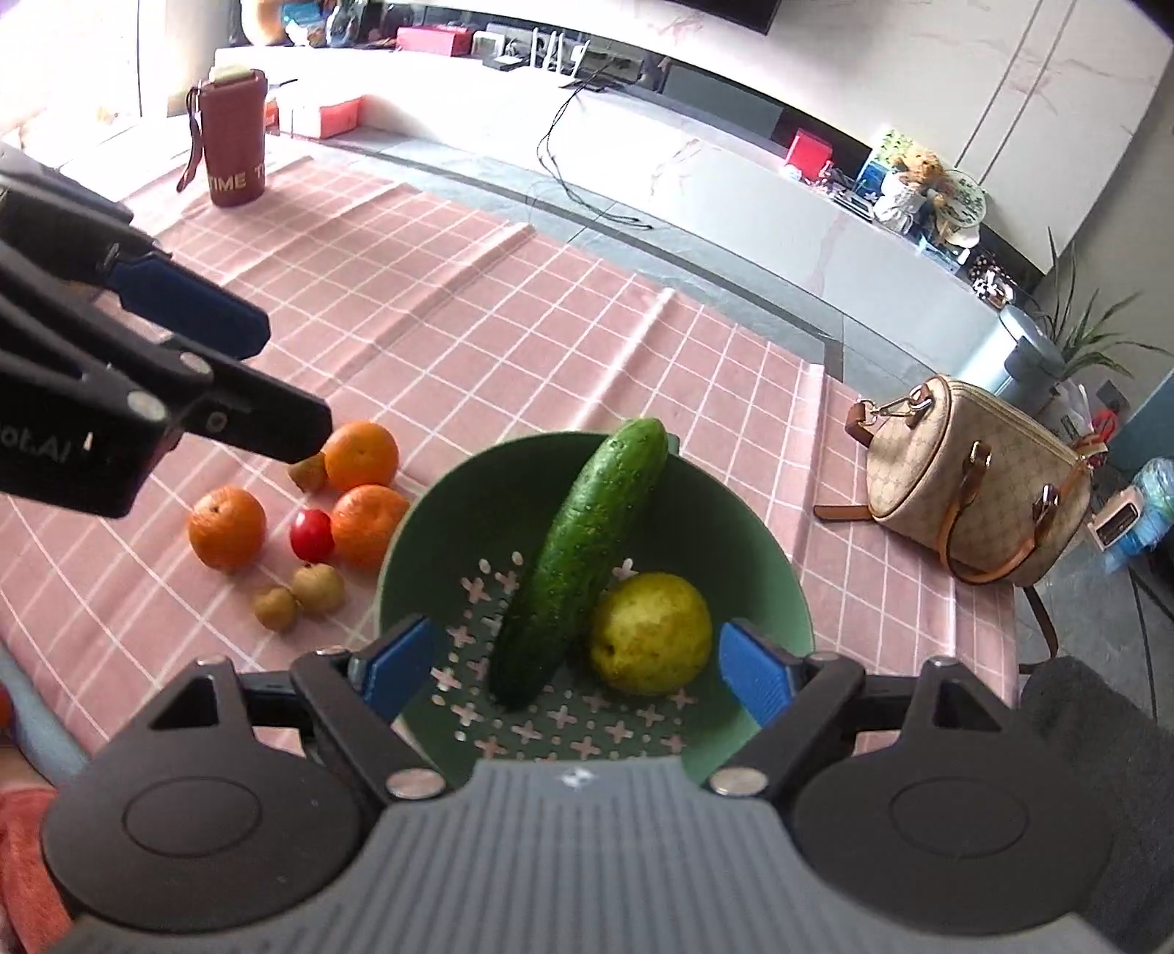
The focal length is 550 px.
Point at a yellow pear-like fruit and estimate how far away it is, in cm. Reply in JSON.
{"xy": [650, 630], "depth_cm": 24.3}
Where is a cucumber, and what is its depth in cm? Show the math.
Position in the image: (587, 543)
Opposite edges: (500, 704), (651, 417)
Apparent size = sqrt((651 - 500)^2 + (704 - 417)^2) = 324 px
Actual size: about 15.5 cm
Distance = focal length * actual size / apparent size = 550 * 15.5 / 324 = 26.3 cm
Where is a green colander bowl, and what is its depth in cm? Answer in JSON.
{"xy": [756, 529], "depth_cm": 26.5}
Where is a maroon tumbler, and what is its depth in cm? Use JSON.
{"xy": [233, 147], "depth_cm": 41.1}
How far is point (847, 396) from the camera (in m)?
0.50
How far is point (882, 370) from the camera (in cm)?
136.4
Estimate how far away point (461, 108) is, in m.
1.44
